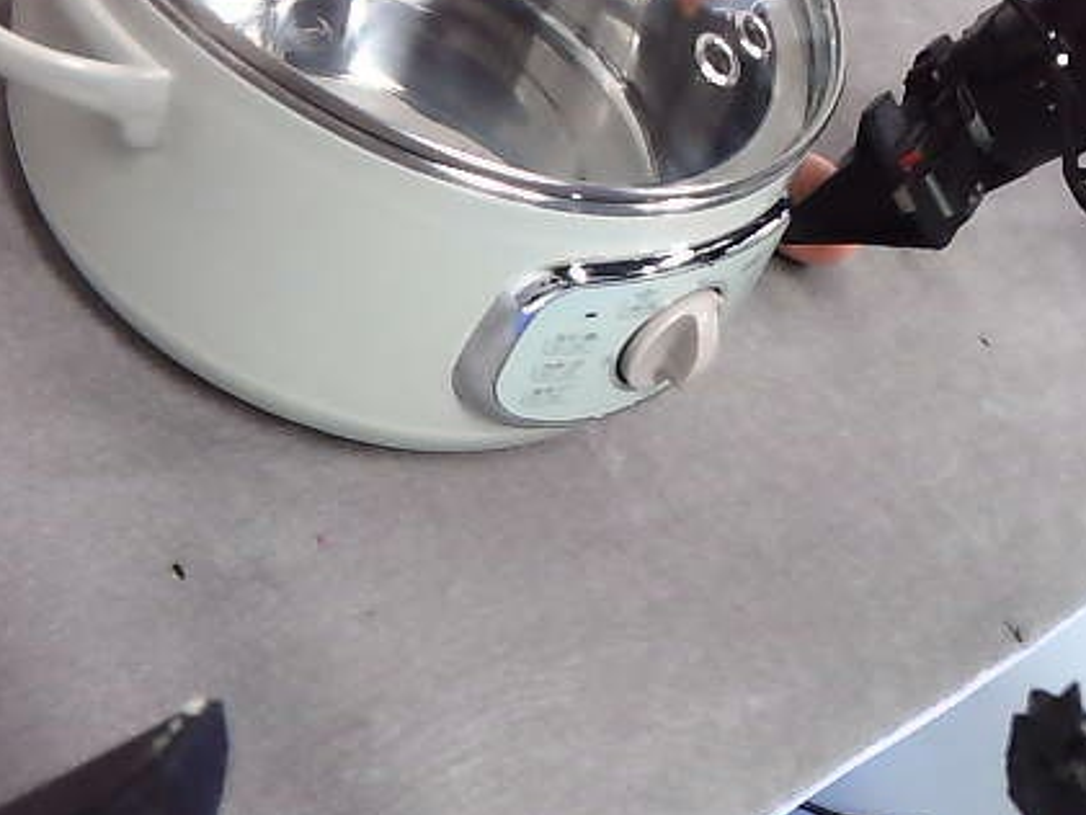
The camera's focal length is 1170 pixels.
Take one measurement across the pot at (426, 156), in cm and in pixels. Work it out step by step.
Physical span ≈ 22.8 cm
Edge pixels: (21, 163), (795, 163)
Span in the image = 795 - 21 = 774 px
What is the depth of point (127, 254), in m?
0.330
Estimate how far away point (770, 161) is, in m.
0.341
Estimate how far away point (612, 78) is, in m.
0.454
